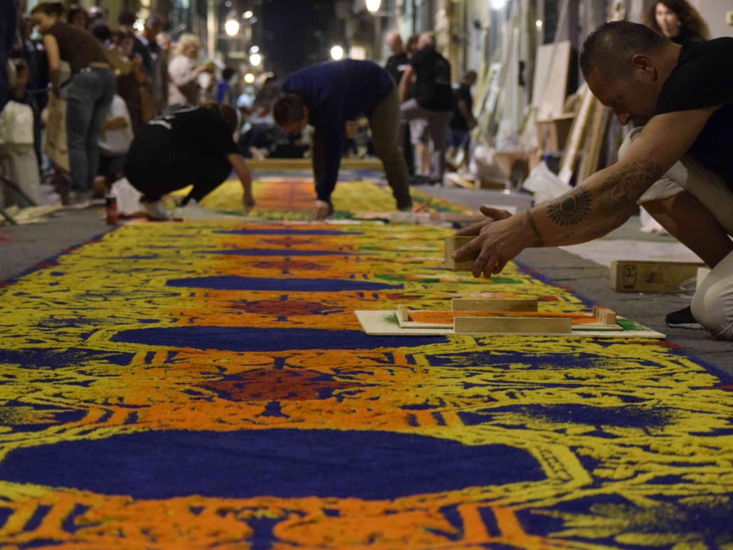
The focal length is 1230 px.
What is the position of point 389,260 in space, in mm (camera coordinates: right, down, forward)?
(106, -67, 5746)

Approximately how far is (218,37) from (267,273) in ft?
163

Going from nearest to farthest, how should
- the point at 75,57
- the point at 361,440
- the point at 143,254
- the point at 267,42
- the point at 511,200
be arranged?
the point at 361,440 → the point at 143,254 → the point at 75,57 → the point at 511,200 → the point at 267,42

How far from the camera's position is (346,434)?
2280mm

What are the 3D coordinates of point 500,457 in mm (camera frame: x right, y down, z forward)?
(229, 313, 2127)

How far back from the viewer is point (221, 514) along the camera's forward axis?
5.81 ft

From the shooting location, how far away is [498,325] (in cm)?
355

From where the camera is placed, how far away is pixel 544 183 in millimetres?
8475

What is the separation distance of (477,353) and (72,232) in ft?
15.1

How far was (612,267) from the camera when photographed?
187 inches

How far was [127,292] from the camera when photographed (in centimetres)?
447

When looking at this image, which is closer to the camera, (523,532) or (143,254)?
(523,532)

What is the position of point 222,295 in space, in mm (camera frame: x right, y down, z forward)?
(-517, 73, 4418)

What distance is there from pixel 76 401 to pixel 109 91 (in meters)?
7.53

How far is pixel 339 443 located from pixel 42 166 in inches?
410

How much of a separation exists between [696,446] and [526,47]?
1446 centimetres

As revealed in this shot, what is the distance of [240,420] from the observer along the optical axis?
239 centimetres

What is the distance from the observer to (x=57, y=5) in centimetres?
994

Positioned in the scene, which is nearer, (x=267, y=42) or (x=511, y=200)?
(x=511, y=200)

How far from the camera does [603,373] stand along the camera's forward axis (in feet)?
9.66

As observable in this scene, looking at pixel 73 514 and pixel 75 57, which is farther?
pixel 75 57

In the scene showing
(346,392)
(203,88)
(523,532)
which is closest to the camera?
(523,532)

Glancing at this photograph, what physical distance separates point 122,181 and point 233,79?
30.8 metres
